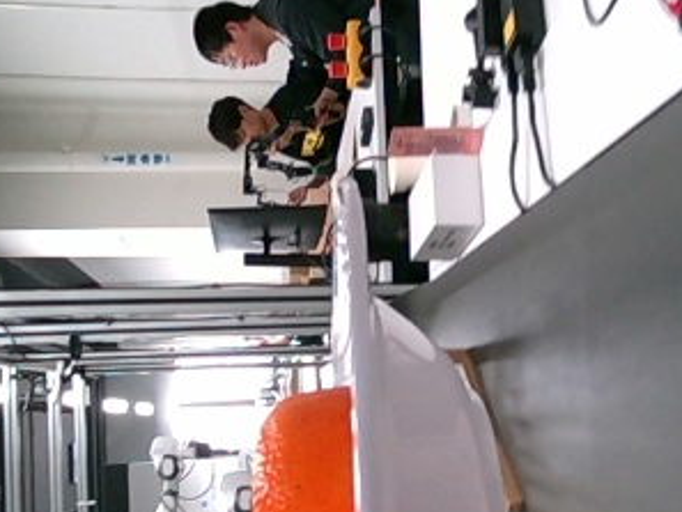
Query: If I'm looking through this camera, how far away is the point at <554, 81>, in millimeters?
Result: 844mm
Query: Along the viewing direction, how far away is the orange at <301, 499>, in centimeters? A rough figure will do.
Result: 21cm
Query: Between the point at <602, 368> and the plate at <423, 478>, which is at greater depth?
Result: the point at <602, 368>
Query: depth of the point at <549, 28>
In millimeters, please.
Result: 863mm
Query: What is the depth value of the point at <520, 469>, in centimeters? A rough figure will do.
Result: 91cm
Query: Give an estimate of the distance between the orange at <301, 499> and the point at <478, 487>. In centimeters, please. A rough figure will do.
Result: 5cm
